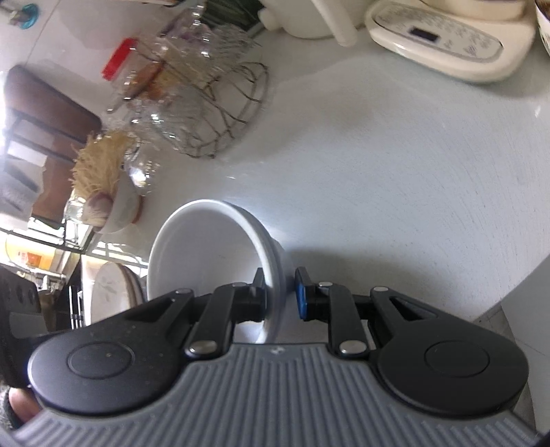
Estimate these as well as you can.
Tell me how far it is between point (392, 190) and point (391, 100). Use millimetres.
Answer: 90 millimetres
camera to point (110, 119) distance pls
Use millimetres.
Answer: 448 millimetres
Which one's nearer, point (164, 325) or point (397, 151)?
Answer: Point (164, 325)
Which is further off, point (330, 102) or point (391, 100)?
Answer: Point (330, 102)
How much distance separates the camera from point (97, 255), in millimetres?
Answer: 484 millimetres
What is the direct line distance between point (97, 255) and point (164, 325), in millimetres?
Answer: 582 millimetres
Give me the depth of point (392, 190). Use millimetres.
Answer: 187 millimetres
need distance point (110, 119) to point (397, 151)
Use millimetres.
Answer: 558 millimetres
